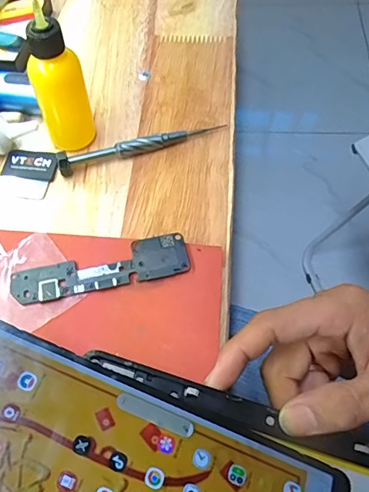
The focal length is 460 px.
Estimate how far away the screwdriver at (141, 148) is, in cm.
33.7
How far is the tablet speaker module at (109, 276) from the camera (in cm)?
28.4
